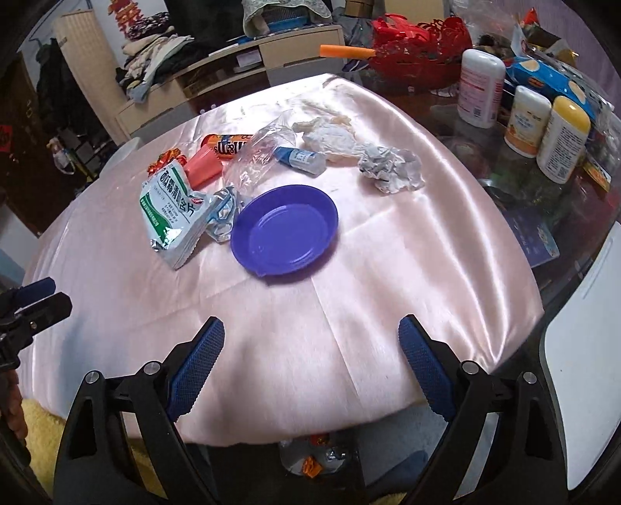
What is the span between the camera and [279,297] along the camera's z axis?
0.148m

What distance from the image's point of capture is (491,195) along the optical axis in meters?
0.285

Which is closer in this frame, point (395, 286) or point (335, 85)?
point (395, 286)

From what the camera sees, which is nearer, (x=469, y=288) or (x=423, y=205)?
(x=469, y=288)

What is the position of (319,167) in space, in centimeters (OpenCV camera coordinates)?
(0.9, -7.8, 20.2)

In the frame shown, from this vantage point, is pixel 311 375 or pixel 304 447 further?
pixel 304 447

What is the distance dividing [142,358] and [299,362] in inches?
5.02

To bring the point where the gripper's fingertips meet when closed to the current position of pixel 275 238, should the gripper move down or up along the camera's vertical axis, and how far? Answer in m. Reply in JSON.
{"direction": "up", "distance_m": 0.049}

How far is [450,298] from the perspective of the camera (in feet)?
0.403

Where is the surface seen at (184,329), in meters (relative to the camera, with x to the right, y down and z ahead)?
(-0.089, 0.053, 0.148)

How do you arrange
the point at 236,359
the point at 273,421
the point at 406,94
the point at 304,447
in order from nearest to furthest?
1. the point at 273,421
2. the point at 236,359
3. the point at 406,94
4. the point at 304,447

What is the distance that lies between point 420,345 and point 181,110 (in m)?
1.594

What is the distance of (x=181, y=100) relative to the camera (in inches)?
40.92

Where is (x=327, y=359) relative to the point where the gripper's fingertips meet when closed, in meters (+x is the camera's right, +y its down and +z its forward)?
(0.009, 0.020, -0.007)

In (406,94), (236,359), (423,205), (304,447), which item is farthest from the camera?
(304,447)

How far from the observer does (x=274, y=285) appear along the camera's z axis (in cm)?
15.4

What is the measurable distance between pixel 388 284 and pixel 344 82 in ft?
1.113

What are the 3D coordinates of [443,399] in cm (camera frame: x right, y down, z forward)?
(4.6, 5.0, 6.2)

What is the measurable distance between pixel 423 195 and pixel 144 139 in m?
1.680

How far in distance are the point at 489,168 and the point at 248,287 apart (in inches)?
15.05

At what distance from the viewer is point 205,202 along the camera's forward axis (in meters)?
0.170

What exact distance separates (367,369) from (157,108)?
1.625 m

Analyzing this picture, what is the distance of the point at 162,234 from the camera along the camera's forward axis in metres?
0.168

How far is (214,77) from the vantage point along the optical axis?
109.9 cm

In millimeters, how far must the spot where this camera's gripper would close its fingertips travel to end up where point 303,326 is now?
9

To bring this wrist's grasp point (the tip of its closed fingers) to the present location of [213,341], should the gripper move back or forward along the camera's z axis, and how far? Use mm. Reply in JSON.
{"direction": "back", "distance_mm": 29}

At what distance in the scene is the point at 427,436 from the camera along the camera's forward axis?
0.341 meters
